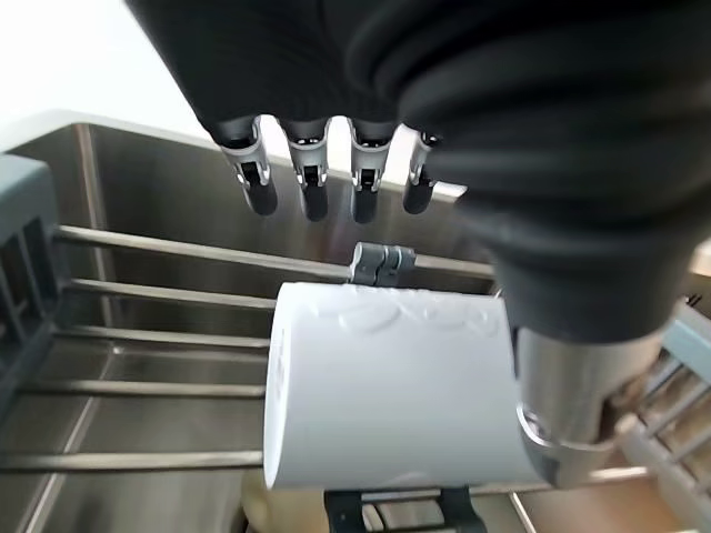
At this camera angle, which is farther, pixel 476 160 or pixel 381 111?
pixel 381 111

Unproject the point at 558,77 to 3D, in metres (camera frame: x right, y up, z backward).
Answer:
(0.022, 0.024, -0.039)

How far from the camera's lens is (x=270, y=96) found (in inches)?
2.79

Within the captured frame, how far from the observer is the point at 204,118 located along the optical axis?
79 millimetres

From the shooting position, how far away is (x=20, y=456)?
0.12 meters

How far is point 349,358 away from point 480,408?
4.8 cm

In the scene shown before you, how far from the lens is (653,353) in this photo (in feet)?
0.20

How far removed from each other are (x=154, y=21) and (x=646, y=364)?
100 millimetres

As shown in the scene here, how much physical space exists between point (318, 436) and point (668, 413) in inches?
9.11

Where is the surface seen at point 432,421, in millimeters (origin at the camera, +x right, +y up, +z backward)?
(22, -44, -112)

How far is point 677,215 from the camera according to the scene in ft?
0.14

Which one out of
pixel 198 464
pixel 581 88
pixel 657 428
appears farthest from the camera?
pixel 657 428

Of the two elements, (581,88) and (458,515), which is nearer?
(581,88)

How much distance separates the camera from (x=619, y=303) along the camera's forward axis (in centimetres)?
5.1

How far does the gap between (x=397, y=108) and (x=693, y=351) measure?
0.23m

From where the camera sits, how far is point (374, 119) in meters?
0.08

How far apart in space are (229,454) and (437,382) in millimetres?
101

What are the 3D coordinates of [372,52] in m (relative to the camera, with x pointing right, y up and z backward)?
(0.001, 0.035, -0.052)

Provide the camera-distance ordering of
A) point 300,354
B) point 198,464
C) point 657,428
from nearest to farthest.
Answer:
point 300,354
point 198,464
point 657,428

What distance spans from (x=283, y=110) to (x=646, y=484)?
298mm

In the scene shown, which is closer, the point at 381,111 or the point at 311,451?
the point at 381,111

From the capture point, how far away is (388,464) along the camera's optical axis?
113mm

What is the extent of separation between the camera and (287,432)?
0.10 meters
